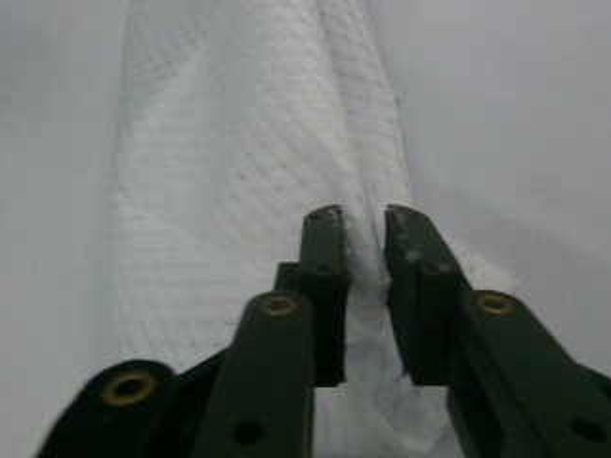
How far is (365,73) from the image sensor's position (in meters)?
0.163

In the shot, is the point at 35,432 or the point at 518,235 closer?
the point at 518,235

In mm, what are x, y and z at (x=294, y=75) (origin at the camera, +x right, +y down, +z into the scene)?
(-4, -56, 152)

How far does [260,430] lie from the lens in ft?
0.164

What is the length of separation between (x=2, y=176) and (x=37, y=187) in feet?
0.087

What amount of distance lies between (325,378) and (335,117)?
9.1 cm

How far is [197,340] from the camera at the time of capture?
0.133m

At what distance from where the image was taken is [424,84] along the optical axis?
16.2cm

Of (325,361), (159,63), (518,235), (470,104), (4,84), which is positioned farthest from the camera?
(4,84)

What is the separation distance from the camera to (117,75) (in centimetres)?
22.4

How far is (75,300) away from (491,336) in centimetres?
16.2

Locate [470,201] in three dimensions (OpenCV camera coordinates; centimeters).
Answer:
(5.6, -0.9, 13.7)

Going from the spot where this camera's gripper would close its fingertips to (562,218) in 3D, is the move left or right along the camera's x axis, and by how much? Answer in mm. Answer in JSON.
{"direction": "right", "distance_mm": 63}

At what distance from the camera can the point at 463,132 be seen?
0.486ft

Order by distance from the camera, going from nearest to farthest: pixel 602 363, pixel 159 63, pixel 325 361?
pixel 325 361, pixel 602 363, pixel 159 63

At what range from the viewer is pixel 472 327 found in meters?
0.065

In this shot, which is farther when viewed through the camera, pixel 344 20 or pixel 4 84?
pixel 4 84

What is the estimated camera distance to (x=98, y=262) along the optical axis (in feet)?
0.575

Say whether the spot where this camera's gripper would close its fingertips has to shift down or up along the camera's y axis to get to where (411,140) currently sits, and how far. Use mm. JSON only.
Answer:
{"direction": "up", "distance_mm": 40}

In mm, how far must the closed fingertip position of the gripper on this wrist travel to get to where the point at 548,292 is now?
56

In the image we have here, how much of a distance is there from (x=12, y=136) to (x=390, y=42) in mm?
199

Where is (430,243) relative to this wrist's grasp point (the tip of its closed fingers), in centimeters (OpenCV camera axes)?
(0.8, -0.3, -2.7)

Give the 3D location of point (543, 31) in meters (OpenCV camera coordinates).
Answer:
(0.093, -0.078, 0.154)

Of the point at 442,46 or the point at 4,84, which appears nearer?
the point at 442,46

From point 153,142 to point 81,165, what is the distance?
0.139 feet

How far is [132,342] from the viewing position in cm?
14.3

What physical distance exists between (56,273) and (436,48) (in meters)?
0.183
